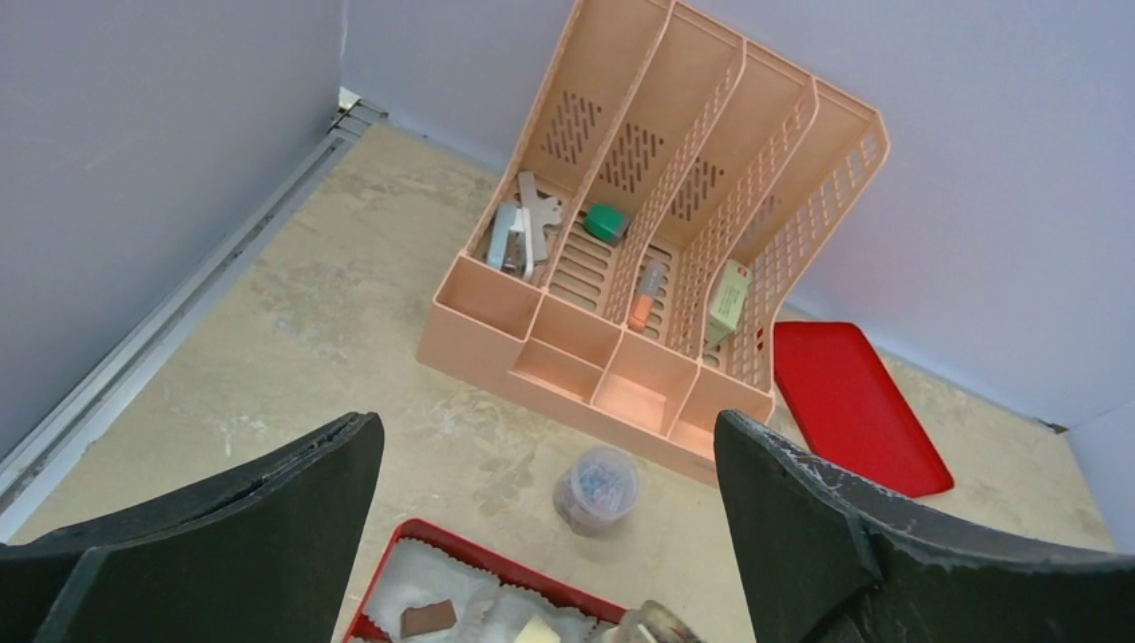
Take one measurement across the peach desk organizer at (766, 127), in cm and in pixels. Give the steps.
Actual size ≈ 40.5 cm
Edge pixels: (572, 424), (744, 38)
Size in pixels = √((744 - 572)² + (424 - 38)²) = 423 px
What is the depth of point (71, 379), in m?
0.438
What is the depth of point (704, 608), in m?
0.493
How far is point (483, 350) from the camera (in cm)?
50.1
